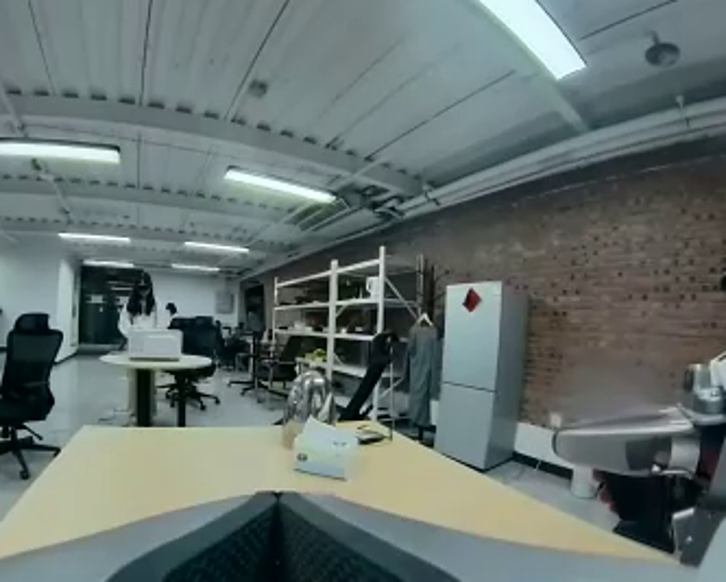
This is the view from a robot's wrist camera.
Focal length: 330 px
- the point at x=186, y=225 camera depth: 16.5 feet.
- farther from viewpoint the point at x=5, y=149 vs the point at x=40, y=125: The point at x=40, y=125.
- sensor-to-point at x=40, y=149 distance: 5.9 feet.
- farthest of the point at x=474, y=336 and the point at x=208, y=291: The point at x=208, y=291.
